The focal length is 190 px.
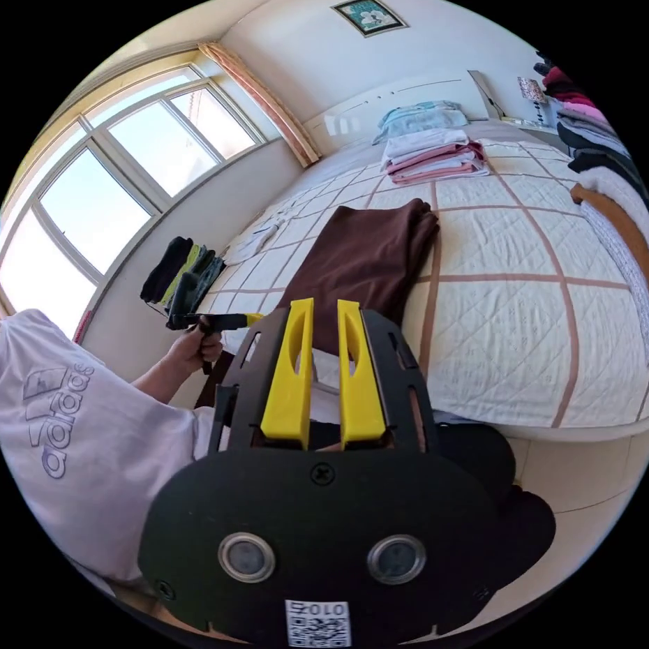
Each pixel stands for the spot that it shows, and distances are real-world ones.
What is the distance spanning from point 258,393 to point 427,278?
27.5cm

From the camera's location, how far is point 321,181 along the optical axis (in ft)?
3.438

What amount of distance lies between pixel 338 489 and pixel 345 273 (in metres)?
0.327

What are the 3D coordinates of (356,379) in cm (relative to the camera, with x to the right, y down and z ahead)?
(1.3, 2.2, 7.5)

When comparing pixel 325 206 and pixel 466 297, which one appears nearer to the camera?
pixel 466 297

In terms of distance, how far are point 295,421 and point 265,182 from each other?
2102 millimetres

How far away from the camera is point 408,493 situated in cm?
3.8

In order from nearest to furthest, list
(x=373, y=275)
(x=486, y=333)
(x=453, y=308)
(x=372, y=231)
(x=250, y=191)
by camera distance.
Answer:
1. (x=486, y=333)
2. (x=453, y=308)
3. (x=373, y=275)
4. (x=372, y=231)
5. (x=250, y=191)

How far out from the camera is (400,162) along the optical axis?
0.422 m

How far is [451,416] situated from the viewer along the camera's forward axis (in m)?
0.208

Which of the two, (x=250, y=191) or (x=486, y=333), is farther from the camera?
(x=250, y=191)

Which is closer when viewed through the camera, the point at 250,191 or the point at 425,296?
the point at 425,296

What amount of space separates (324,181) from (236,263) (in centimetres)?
73.8

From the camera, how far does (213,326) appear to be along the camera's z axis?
32.0 centimetres

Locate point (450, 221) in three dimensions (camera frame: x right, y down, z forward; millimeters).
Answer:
(236, -196, 294)

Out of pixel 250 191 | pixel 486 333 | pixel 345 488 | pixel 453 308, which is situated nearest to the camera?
pixel 345 488

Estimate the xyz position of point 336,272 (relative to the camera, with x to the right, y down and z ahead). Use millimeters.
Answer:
(22, -97, 355)

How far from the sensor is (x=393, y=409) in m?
0.065

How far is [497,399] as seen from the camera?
162mm

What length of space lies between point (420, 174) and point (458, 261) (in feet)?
1.282

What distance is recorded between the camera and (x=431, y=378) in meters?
0.217

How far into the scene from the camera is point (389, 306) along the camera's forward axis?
260mm

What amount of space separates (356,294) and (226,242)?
1.464m
